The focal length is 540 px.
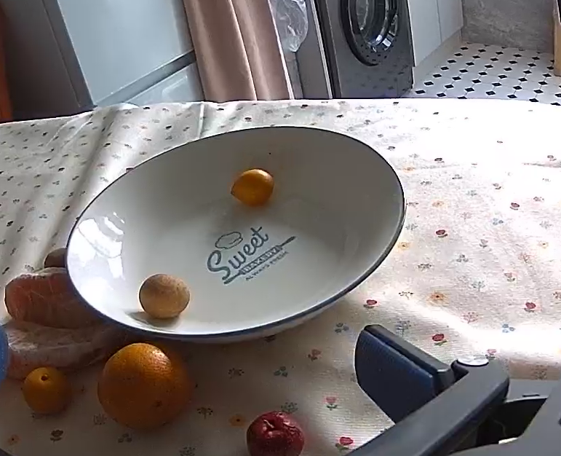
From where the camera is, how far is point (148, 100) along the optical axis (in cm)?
120.1

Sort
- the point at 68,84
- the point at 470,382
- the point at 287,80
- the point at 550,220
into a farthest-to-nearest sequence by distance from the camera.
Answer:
the point at 287,80
the point at 68,84
the point at 550,220
the point at 470,382

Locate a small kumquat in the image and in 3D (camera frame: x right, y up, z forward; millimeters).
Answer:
(45, 388), at (-117, -84, 250)

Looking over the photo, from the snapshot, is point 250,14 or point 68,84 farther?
point 250,14

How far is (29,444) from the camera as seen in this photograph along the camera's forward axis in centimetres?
24.0

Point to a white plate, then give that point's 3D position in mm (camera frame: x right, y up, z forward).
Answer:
(345,226), at (41, 1, 335)

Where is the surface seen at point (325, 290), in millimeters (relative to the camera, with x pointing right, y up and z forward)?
(24, -33, 288)

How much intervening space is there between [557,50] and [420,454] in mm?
2471

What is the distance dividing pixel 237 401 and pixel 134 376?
0.05 meters

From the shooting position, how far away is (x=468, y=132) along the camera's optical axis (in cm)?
42.3

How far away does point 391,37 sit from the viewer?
1.98 metres

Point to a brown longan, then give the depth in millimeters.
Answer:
(164, 296), 287 millimeters

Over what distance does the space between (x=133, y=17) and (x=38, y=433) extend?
106.3cm

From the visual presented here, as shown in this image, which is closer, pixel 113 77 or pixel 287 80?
pixel 113 77

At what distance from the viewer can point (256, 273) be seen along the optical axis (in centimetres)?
32.3

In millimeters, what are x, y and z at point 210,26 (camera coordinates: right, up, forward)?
(-161, 492, 1258)

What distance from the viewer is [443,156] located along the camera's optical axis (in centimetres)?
39.8

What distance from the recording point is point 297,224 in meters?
0.35

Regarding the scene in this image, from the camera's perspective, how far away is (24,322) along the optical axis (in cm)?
30.7

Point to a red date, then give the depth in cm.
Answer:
(276, 438), 21.6 cm

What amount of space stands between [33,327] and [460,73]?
2326 mm
